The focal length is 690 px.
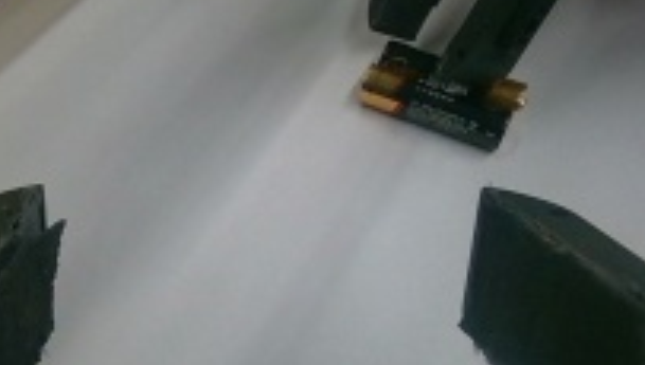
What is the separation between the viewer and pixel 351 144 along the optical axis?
0.24 metres

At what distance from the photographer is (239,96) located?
0.829ft

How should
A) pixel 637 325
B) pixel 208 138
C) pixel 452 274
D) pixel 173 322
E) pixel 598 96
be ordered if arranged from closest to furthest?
pixel 637 325 → pixel 173 322 → pixel 452 274 → pixel 208 138 → pixel 598 96

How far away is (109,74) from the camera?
25.3 centimetres

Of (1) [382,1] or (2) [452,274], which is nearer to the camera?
(2) [452,274]

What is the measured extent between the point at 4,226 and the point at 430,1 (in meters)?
0.20

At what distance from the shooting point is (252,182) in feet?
0.76

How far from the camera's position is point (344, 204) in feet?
0.75

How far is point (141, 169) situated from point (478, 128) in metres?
0.11

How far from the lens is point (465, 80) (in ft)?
0.79

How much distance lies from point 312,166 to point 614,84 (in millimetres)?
120

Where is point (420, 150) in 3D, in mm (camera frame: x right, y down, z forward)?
(33, -11, 247)

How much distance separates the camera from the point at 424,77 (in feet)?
0.81

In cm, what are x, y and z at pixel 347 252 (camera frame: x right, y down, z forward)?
(0.7, 2.2, 21.8)

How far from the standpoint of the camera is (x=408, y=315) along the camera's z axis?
20.8cm

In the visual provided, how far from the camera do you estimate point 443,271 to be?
21.8 cm

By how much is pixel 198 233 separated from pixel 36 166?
0.206ft

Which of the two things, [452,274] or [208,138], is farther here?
[208,138]

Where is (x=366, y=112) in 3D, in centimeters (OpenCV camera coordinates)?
(1.5, -2.5, 25.5)

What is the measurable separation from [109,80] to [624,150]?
183mm

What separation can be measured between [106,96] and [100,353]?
0.330 ft

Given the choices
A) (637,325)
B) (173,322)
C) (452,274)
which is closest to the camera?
(637,325)

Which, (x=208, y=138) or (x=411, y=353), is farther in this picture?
(x=208, y=138)
